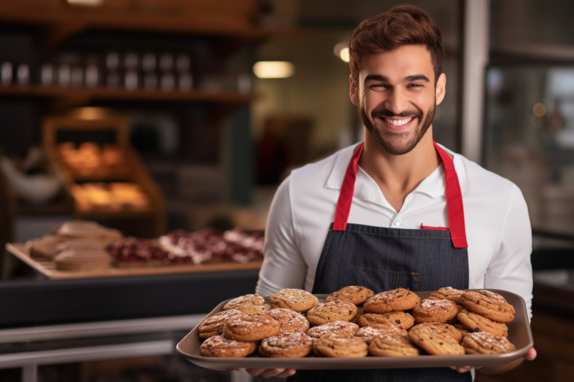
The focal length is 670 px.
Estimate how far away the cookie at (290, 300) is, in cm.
159.9
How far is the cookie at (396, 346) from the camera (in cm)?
133.6
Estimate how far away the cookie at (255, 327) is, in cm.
141.7
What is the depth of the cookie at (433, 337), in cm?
133.6
